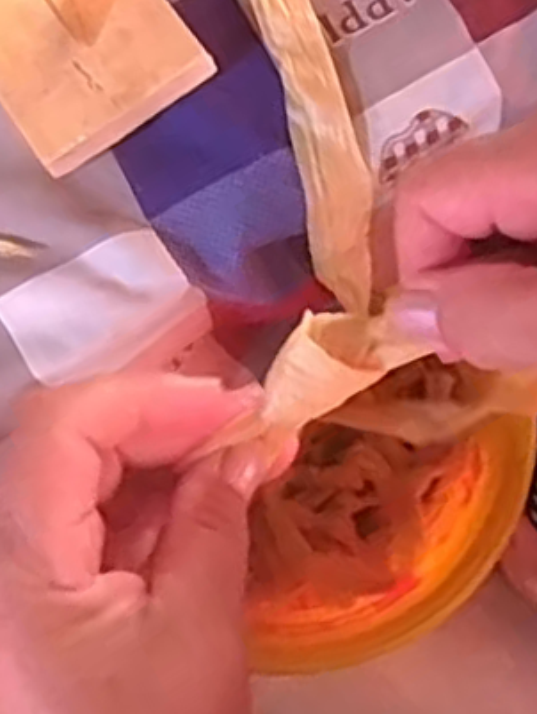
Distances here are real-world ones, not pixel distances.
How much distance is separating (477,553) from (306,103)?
266mm

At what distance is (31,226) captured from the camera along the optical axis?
409 mm

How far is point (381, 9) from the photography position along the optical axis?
0.417 metres

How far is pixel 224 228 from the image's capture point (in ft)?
1.332

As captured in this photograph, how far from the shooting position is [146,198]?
406 millimetres

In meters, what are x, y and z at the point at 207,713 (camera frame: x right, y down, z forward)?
(-0.013, 0.076, 0.239)

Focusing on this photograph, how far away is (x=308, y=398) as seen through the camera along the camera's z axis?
0.855 feet

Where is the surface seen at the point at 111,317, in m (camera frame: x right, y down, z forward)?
(-0.061, -0.016, 0.406)

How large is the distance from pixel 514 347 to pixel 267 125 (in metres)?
0.200

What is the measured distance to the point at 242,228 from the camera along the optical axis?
40.6 centimetres

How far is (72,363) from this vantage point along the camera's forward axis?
406 mm

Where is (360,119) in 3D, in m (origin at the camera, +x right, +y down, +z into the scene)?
(0.036, -0.094, 0.404)

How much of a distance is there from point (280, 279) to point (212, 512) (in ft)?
0.590

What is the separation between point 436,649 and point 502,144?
0.580 meters

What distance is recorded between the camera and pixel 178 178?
1.331ft

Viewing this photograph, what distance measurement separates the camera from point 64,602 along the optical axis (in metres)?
0.230
